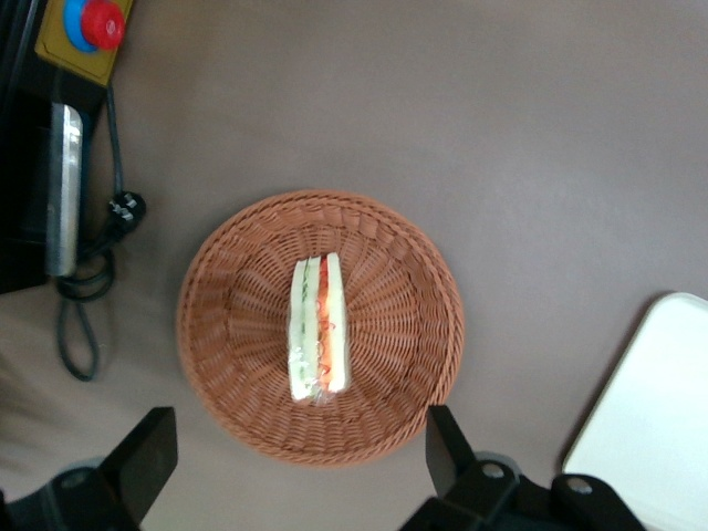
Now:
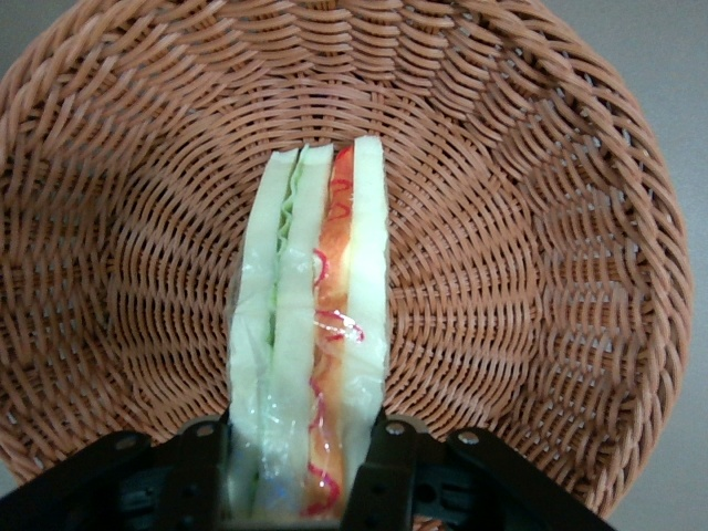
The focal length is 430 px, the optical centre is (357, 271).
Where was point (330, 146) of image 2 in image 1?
[319, 257]
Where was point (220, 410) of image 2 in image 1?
[282, 373]
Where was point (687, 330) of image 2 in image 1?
[461, 316]
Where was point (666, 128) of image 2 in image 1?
[464, 230]
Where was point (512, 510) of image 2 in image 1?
on the gripper
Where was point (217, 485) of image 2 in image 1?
on the gripper
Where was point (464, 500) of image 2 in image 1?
on the gripper
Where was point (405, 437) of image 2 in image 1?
on the gripper
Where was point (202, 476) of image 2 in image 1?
on the gripper
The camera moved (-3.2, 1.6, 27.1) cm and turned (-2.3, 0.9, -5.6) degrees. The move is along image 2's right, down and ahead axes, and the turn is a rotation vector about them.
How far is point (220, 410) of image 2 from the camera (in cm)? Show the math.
In image 1: (282, 373)
Lens distortion: small
Without the rotation = (282, 373) rotated by (2.3, -0.9, 5.6) degrees = (267, 347)
Disparity in y = 347 − 410 = -63 px
Pixels from centre = 347 − 271 = 76 px
Depth = (focal length × move down − pixels from centre × move ahead) ÷ disparity = (430 × 1.6 − 76 × 27.1) ÷ (-63) = (688 − 2059.6) ÷ (-63) = -1371.6 ÷ (-63) = 21.8 cm
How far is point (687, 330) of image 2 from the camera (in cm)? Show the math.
In image 1: (461, 316)
Lens distortion: small
Without the rotation = (461, 316) rotated by (2.3, -0.9, 5.6) degrees = (449, 308)
Disparity in x = 449 − 687 = -238 px
Pixels from centre = 449 − 357 = 92 px
Depth = (focal length × move right − pixels from centre × move ahead) ÷ disparity = (430 × (-3.2) − 92 × 27.1) ÷ (-238) = (-1376 − 2493.2) ÷ (-238) = -3869.2 ÷ (-238) = 16.3 cm
